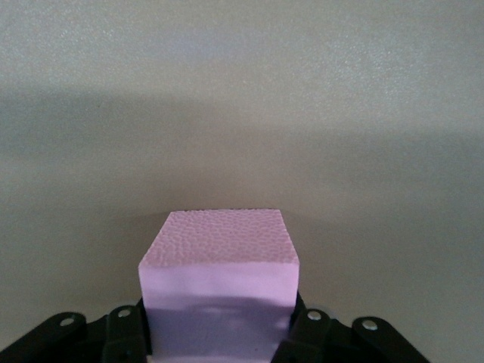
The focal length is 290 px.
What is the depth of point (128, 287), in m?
0.174
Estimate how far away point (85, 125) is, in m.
0.146
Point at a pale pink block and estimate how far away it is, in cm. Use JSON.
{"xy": [219, 270], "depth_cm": 10.7}
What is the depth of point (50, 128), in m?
0.146
